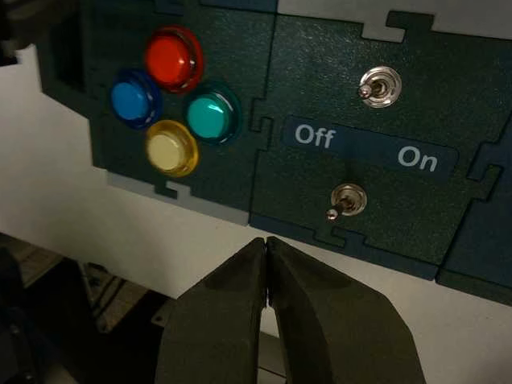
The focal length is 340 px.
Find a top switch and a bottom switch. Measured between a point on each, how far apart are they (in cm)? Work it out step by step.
Top switch: at (379, 85), depth ≈ 14.4 cm
Bottom switch: at (345, 201), depth ≈ 16.7 cm
Difference across the image ≈ 5.1 cm
Depth difference = 16.7 − 14.4 = 2.3 cm
Total distance = √(difference across the image² + depth difference²) = √(5.1² + 2.3²) = 5.6 cm
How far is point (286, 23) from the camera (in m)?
0.15
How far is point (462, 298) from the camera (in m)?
0.24
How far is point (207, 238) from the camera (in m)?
0.32
